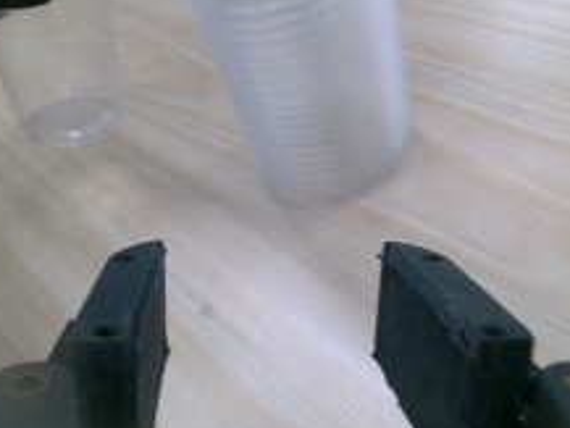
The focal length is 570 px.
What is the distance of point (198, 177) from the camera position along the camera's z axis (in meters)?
0.278

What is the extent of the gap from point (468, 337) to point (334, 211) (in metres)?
0.168

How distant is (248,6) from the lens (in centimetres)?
18.4

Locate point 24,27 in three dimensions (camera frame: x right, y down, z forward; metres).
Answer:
(-0.118, -0.084, 0.252)

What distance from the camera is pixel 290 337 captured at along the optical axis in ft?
0.672

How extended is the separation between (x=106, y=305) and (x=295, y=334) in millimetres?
132

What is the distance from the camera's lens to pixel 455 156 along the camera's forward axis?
0.795ft

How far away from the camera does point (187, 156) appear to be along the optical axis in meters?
0.291

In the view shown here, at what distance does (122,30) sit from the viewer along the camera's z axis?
407 mm

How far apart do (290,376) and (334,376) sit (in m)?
0.015

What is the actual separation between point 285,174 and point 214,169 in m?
0.052

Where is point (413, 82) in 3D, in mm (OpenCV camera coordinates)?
(59, -61, 281)

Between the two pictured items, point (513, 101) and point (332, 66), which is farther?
point (513, 101)

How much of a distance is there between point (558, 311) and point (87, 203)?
0.216m

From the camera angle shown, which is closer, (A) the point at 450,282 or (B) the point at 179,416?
(A) the point at 450,282

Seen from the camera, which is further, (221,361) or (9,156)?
(9,156)

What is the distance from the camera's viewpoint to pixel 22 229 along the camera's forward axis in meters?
0.288

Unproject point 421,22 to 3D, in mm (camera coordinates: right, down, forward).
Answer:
(69, -99, 312)

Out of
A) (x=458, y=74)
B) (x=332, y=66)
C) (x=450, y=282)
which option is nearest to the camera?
(x=450, y=282)

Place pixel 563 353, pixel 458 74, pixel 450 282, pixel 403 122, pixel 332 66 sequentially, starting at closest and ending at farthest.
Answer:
pixel 450 282, pixel 563 353, pixel 332 66, pixel 403 122, pixel 458 74

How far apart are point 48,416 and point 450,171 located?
203 millimetres

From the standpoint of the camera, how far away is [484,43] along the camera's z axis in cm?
28.5

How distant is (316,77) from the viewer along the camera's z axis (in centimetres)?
20.0
